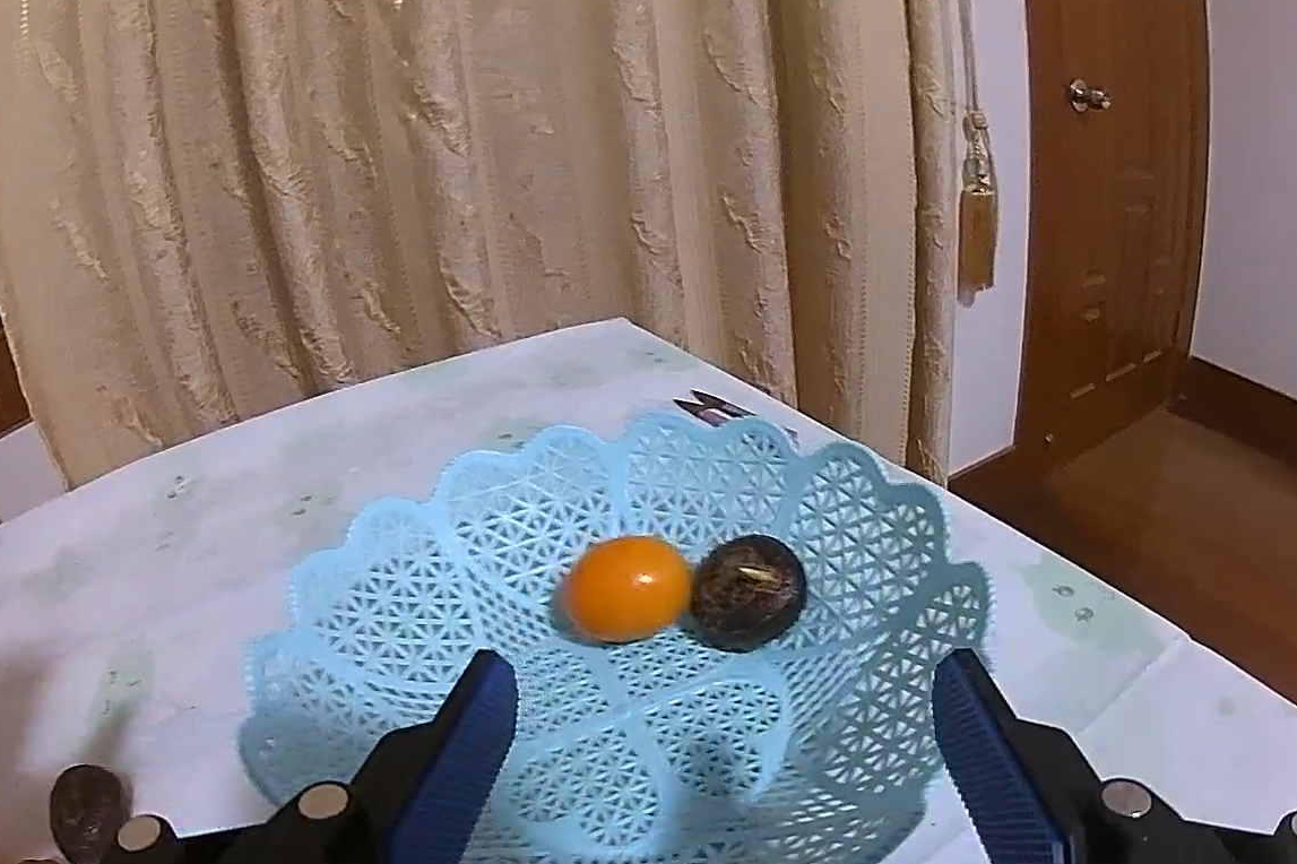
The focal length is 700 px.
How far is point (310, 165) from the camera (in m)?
0.590
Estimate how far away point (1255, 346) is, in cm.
169.4
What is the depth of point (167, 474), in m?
0.392
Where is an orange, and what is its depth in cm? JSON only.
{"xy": [624, 588], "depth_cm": 23.1}
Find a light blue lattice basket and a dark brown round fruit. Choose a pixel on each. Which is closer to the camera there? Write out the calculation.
Light blue lattice basket: at (611, 758), depth ≈ 19.7 cm
Dark brown round fruit: at (750, 588), depth ≈ 22.4 cm
Compare the depths: 19.7 < 22.4
Closer: light blue lattice basket
